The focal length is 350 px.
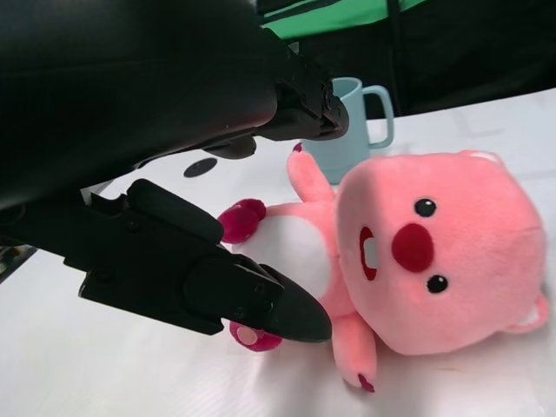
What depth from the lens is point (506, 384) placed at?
0.180 meters

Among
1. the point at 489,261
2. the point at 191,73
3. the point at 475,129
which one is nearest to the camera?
the point at 191,73

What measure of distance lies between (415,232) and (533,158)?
25.8cm

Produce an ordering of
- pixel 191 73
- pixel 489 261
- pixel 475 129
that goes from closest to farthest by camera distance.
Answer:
1. pixel 191 73
2. pixel 489 261
3. pixel 475 129

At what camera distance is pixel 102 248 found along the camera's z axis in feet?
0.264

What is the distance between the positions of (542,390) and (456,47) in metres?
0.654

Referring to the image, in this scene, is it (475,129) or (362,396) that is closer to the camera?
(362,396)

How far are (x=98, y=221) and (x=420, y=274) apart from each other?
130mm

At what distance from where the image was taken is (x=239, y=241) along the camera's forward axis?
0.597 feet

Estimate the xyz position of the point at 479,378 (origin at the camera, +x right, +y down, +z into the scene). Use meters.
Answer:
(0.107, 0.092, 0.185)

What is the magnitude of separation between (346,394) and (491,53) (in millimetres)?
708

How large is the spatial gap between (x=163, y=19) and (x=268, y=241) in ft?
0.429

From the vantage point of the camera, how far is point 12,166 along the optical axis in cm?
5.5

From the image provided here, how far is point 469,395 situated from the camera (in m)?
0.180

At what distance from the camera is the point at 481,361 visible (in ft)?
0.628

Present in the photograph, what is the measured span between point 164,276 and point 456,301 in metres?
0.129

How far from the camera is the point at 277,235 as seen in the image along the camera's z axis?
0.183m

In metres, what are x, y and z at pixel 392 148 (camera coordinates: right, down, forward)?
(0.132, -0.072, 0.415)

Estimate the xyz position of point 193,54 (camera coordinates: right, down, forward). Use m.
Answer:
(-0.018, -0.031, 0.068)

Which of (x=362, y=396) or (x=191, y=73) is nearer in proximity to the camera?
(x=191, y=73)

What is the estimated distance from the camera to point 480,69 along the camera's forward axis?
66.6 centimetres

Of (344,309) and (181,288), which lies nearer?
(181,288)

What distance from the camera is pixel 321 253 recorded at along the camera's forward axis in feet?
0.584
